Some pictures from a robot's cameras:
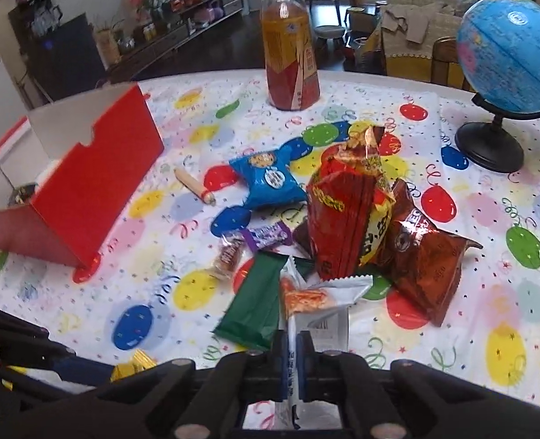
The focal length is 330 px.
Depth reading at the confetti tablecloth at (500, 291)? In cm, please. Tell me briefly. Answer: 22.5 cm or so.
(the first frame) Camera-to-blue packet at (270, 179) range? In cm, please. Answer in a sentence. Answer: That's 31.1 cm.
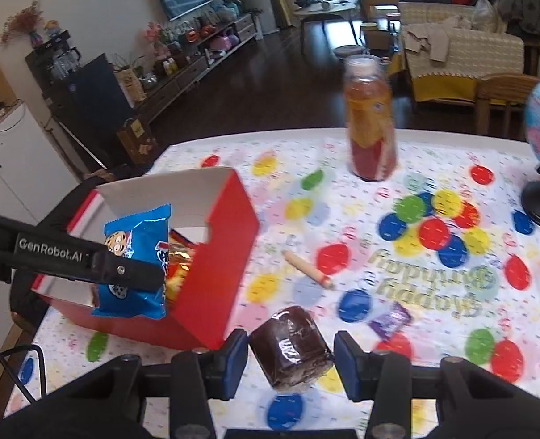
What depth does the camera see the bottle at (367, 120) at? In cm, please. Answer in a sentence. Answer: It's 41.5 cm away.
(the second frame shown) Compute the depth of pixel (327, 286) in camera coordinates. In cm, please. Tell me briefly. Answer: About 37.5 cm from the camera.
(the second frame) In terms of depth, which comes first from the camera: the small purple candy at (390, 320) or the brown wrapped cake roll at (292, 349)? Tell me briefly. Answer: Looks like the brown wrapped cake roll.
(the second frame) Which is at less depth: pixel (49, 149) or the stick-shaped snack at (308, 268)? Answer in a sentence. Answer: The stick-shaped snack at (308, 268) is closest.
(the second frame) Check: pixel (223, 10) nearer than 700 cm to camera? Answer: Yes.
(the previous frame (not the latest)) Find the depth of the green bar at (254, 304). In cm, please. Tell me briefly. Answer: Estimated at 24.9 cm.
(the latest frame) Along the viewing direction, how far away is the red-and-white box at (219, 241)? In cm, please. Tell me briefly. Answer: Close to 37.2 cm.
